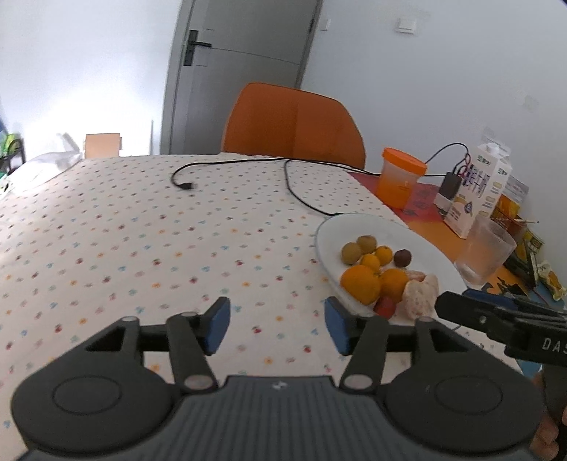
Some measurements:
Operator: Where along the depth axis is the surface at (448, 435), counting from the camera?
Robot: The camera is 3.5 cm from the surface at (448, 435).
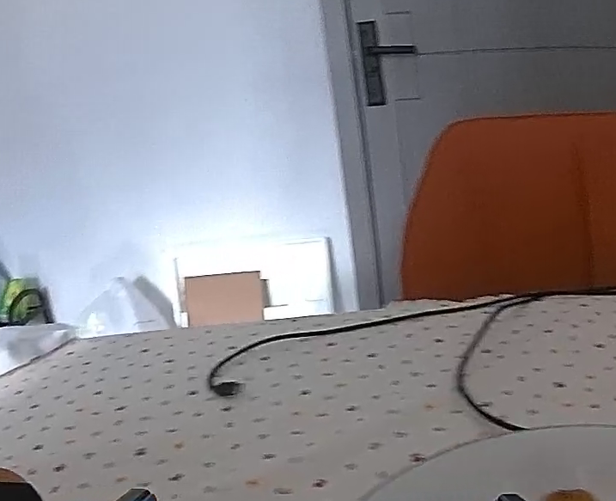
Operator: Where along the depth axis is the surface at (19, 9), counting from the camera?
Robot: The camera is 179.5 cm from the surface at (19, 9).
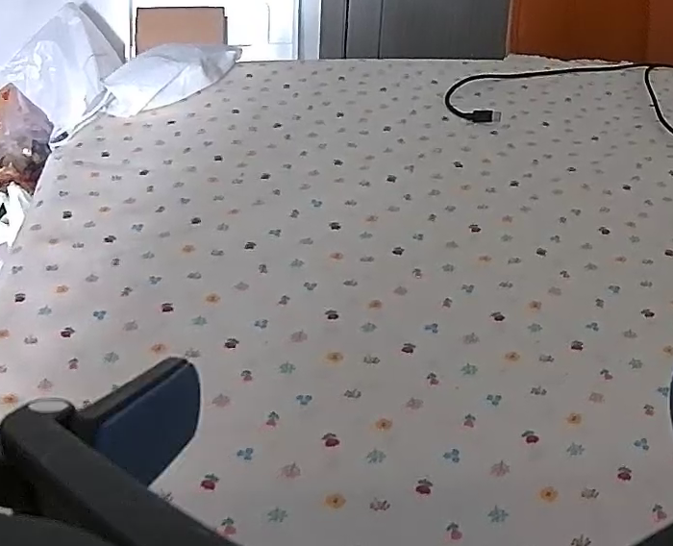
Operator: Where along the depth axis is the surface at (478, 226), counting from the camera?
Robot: The camera is 46.1 cm from the surface at (478, 226).
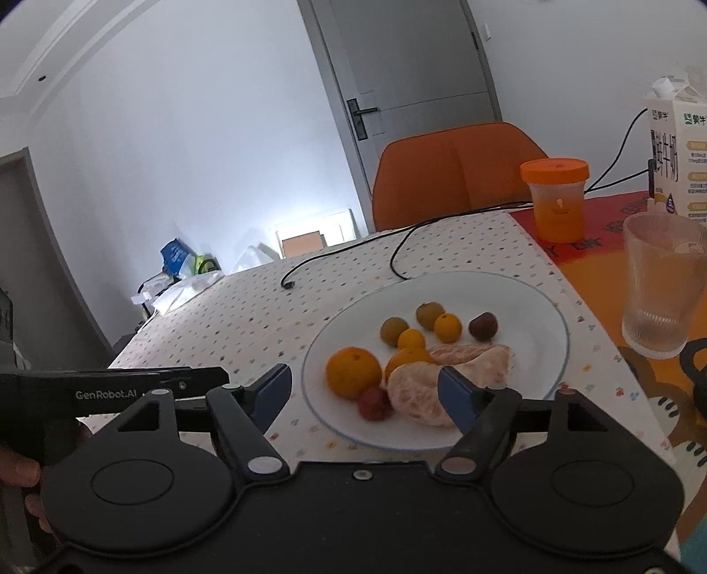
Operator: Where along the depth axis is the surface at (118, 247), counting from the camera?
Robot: The camera is 200.8 cm from the surface at (118, 247).
